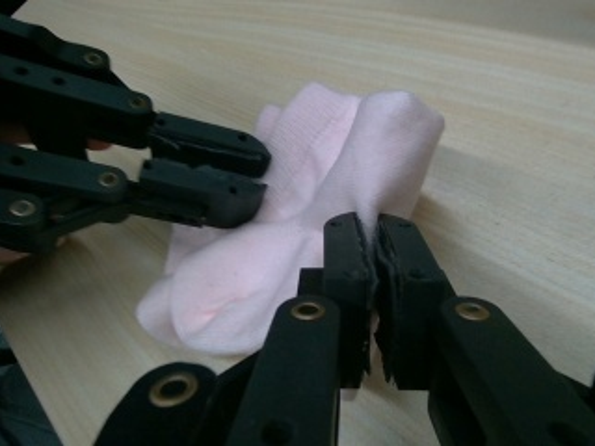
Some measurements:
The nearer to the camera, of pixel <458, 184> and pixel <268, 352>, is pixel <268, 352>.
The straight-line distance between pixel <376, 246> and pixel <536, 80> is 10.3 cm.
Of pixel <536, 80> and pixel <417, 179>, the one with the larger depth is pixel <536, 80>.
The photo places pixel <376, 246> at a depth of 9.3 cm.
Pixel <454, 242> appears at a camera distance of 12.8 cm.
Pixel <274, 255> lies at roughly 11.6 cm from the camera.
